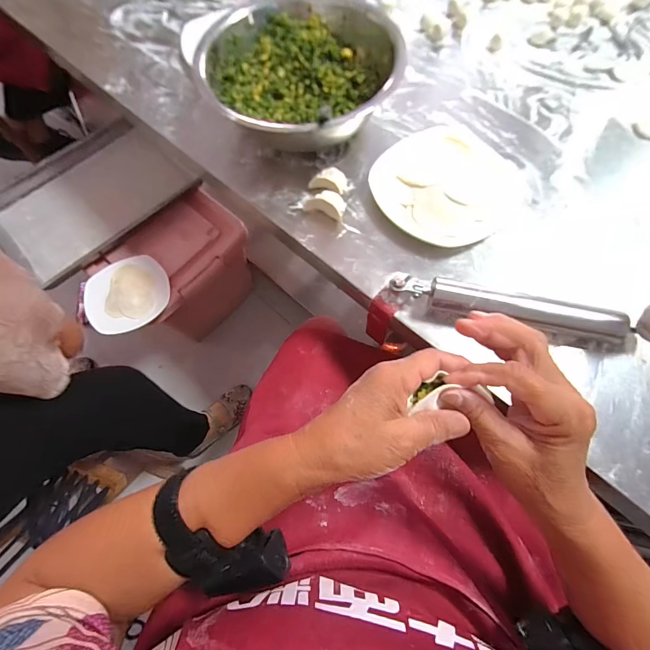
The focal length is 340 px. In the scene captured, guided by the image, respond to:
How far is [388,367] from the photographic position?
237 millimetres

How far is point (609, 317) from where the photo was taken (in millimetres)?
359

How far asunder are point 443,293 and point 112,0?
819 mm

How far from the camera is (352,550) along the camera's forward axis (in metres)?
0.292

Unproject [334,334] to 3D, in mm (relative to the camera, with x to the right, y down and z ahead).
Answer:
(14, 14, 516)

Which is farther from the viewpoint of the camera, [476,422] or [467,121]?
[467,121]

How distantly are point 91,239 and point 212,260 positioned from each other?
0.289 meters

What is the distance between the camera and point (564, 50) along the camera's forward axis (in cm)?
56.3

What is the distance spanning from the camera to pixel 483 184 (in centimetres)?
44.7

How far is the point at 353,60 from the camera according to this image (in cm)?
52.5

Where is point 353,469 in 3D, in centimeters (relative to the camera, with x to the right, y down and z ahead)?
(1.8, 9.2, 21.8)

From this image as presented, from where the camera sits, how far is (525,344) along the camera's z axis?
0.234 m

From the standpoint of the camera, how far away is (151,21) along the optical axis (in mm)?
610

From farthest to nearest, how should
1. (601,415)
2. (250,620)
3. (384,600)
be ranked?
1. (601,415)
2. (384,600)
3. (250,620)

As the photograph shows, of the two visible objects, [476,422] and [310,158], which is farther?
[310,158]

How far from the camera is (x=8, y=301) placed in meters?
0.364

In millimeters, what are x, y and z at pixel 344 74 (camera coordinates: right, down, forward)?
(31, -386, 526)

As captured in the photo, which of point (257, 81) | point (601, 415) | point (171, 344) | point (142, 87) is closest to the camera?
point (601, 415)

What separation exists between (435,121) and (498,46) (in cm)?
19.1

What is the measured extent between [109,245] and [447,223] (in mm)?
750

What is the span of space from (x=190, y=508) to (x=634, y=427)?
16.96 inches

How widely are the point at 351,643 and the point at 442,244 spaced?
39.3cm

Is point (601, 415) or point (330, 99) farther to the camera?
point (330, 99)
